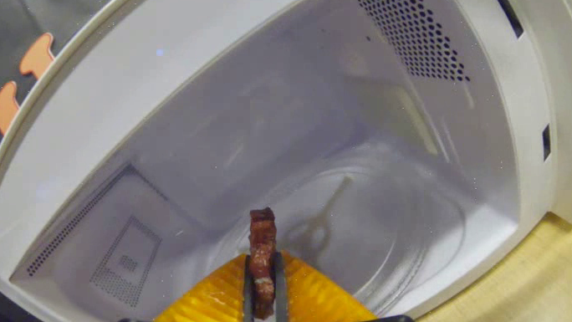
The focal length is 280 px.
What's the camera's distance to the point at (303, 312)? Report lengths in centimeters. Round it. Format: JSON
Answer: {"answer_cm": 9}
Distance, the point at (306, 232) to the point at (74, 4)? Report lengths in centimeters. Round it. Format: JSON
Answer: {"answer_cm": 66}
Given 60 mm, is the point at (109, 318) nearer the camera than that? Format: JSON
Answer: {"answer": false}
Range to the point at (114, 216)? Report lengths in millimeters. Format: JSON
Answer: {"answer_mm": 247}
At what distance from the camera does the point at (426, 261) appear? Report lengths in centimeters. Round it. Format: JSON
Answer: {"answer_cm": 16}
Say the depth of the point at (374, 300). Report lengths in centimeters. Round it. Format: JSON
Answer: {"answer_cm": 16}
